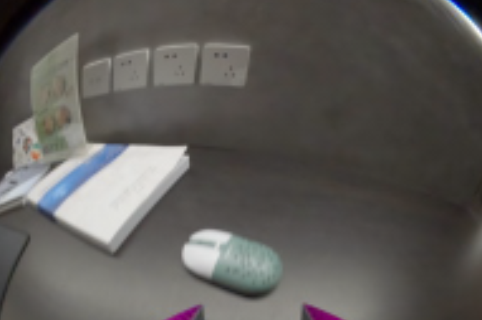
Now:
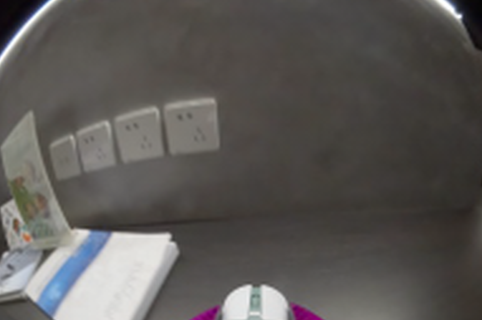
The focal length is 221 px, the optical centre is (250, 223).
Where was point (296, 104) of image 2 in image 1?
[319, 66]
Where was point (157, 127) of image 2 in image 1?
[194, 59]
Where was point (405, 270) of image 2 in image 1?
[391, 228]
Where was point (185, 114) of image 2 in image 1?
[221, 53]
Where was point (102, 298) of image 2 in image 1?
[110, 192]
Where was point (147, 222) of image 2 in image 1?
[162, 144]
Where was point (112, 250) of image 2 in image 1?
[127, 158]
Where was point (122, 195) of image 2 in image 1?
[144, 115]
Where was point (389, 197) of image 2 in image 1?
[387, 169]
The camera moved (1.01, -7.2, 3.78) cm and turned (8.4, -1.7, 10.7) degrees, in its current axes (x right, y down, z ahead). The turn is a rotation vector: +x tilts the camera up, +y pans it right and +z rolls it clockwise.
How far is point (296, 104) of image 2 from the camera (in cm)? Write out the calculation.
Match in image 1: (319, 66)
Lens distortion: too large to triangulate
Depth by eye ≈ 33.0 cm
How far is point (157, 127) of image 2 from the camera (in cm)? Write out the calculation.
Match in image 1: (194, 59)
Lens distortion: too large to triangulate
Depth by eye ≈ 33.1 cm
